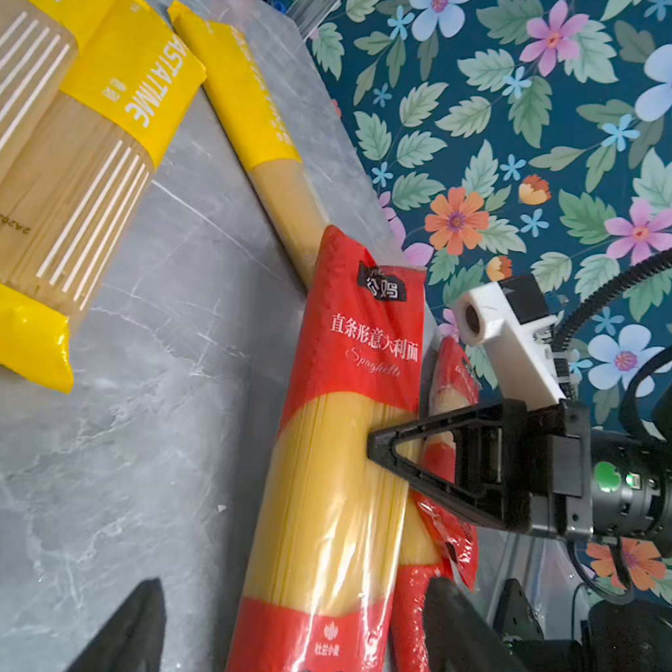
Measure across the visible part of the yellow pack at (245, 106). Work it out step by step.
Physical size ~ 13.6 cm
Edge pixels: (202, 18), (271, 160)
Apparent size = sqrt((271 - 202)**2 + (160 - 18)**2) = 158 px
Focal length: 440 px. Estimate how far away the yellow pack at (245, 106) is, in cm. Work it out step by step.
Distance = focal length * physical size / apparent size = 440 * 13.6 / 158 = 37.9 cm
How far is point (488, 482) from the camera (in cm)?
24.1
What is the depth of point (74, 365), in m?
0.218
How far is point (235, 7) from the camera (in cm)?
50.2
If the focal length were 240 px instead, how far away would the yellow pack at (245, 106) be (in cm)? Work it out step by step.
Distance = focal length * physical size / apparent size = 240 * 13.6 / 158 = 20.7 cm
